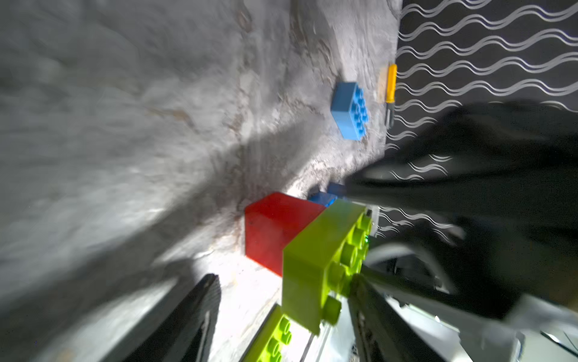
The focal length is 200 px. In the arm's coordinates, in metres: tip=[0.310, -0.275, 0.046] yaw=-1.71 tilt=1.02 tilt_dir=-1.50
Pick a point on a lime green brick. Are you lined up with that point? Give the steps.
Lime green brick: at (315, 269)
Where the gripper would land, going straight down: (285, 285)
Offset right in the picture ≈ -0.006 m, after correcting for the viewing angle (in raw pixels, the point is right of the landing spot)
Offset up in the picture ≈ 0.020 m
Picture right, in the arm's axes = (cos(yaw), sin(yaw)) = (cos(-1.71), sin(-1.71)) = (-0.139, -0.990)
Picture up, in the arm's axes = (-sin(yaw), cos(yaw)) = (0.990, -0.139)
Move = offset right · picture right + offset up · picture up = -0.006 · (-0.139, -0.990) + 0.020 · (0.990, -0.139) = (0.021, 0.003) m
New position = tip + move = (0.310, -0.275) + (0.021, 0.003) = (0.331, -0.272) m
Length of the move = √(0.021² + 0.003²) = 0.021 m
Lined up (within 0.02 m)? 0.021 ≥ 0.02, so no
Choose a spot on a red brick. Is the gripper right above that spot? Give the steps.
Red brick: at (271, 228)
Where the gripper would land, going straight down: (285, 285)
Offset right in the picture ≈ 0.013 m, after correcting for the viewing angle (in raw pixels, the point is left of the landing spot)
Offset up in the picture ≈ 0.017 m
Picture right, in the arm's axes = (cos(yaw), sin(yaw)) = (cos(-1.71), sin(-1.71)) = (-0.139, -0.990)
Picture up, in the arm's axes = (-sin(yaw), cos(yaw)) = (0.990, -0.139)
Move = offset right · picture right + offset up · picture up = 0.013 · (-0.139, -0.990) + 0.017 · (0.990, -0.139) = (0.015, -0.015) m
New position = tip + move = (0.310, -0.275) + (0.015, -0.015) = (0.325, -0.290) m
Length of the move = √(0.015² + (-0.015)²) = 0.021 m
Lined up (within 0.02 m)? 0.021 ≥ 0.02, so no
